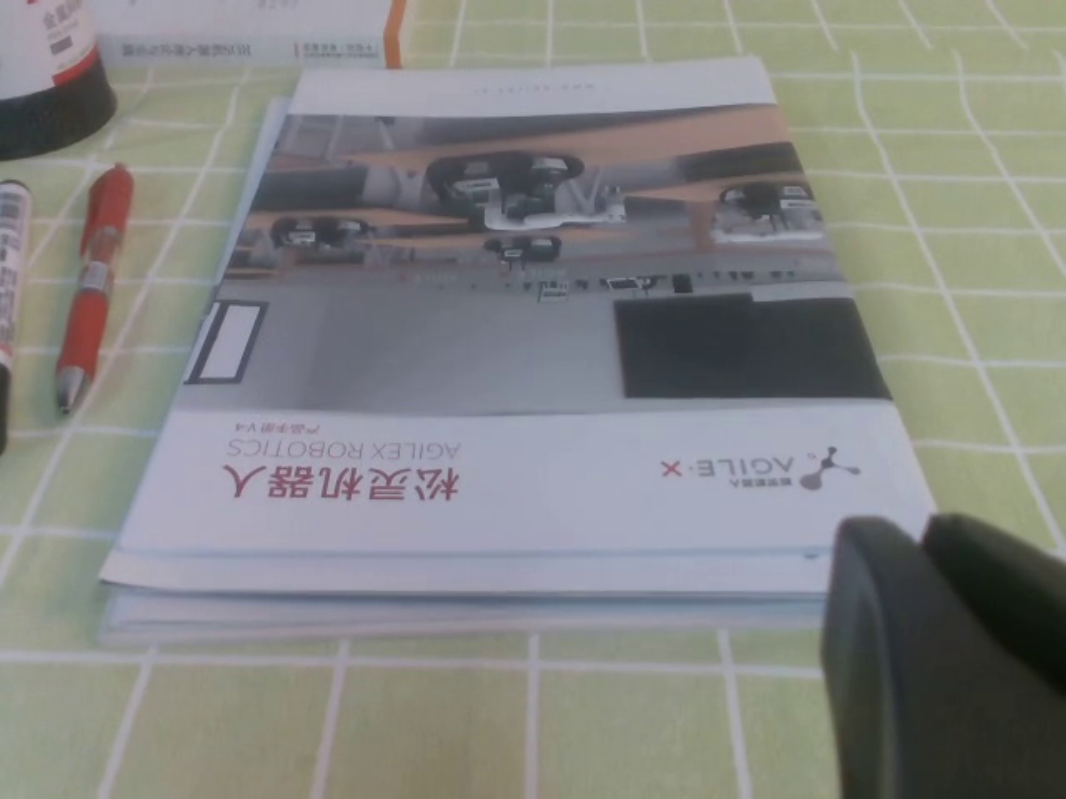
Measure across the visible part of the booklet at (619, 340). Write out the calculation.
True span ≈ 21.0 cm
Endpoints: (192, 353), (865, 333)
Apparent span = √((865 - 192)² + (353 - 333)²) = 673 px
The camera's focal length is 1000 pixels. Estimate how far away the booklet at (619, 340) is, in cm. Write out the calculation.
Distance = focal length × true span / apparent span = 1000 × 21.0 / 673 = 31.2 cm
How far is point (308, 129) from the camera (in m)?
0.423
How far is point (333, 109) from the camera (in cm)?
43.5
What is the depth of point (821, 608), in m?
0.252
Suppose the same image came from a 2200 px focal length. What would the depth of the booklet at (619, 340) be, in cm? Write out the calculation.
Distance = focal length × true span / apparent span = 2200 × 21.0 / 673 = 68.6 cm
